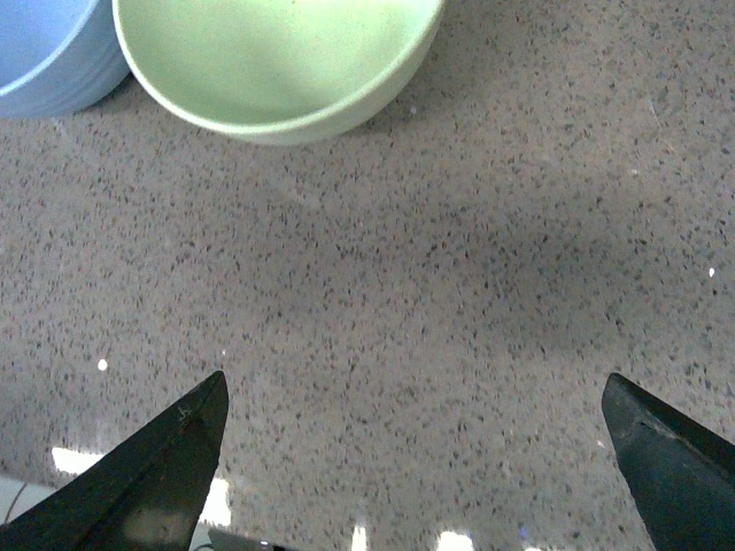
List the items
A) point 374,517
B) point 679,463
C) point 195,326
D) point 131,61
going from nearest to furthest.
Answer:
point 679,463
point 131,61
point 374,517
point 195,326

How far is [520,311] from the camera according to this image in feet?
0.63

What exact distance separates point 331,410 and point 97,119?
19.7 cm

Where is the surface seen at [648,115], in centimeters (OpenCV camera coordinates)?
(11.6, -6.9, 18.8)

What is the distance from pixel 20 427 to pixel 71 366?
4.4cm

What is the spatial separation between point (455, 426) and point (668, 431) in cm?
12.0

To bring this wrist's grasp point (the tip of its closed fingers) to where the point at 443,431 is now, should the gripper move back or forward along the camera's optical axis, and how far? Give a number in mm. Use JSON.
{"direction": "forward", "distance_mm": 94}

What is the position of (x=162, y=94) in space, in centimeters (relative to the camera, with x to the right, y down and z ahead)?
(-7.7, -7.0, 17.0)

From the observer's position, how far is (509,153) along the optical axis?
198 mm

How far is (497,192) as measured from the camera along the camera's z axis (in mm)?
198

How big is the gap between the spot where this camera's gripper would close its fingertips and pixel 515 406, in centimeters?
10.8

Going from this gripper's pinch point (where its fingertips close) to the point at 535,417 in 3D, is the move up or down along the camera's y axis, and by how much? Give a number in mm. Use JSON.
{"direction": "down", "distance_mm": 34}

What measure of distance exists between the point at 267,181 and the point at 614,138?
0.15 metres

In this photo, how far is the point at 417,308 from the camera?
0.20 metres

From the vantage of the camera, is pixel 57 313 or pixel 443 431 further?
pixel 57 313

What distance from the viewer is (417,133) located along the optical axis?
20.7 cm

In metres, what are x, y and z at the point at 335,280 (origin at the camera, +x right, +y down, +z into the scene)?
(-0.015, 0.000, 0.209)

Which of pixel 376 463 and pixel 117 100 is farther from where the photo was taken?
pixel 117 100

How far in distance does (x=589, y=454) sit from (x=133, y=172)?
0.25 meters

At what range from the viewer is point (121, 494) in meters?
0.06

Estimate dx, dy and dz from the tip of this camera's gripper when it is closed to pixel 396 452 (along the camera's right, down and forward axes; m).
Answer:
(0.005, 0.052, 0.097)

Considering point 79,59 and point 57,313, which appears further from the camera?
point 57,313

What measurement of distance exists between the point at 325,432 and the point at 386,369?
40 millimetres

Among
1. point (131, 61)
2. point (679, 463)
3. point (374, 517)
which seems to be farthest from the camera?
point (374, 517)

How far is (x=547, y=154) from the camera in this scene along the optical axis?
19.5 cm

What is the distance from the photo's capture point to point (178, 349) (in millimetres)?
222

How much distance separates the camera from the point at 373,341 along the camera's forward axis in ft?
0.67
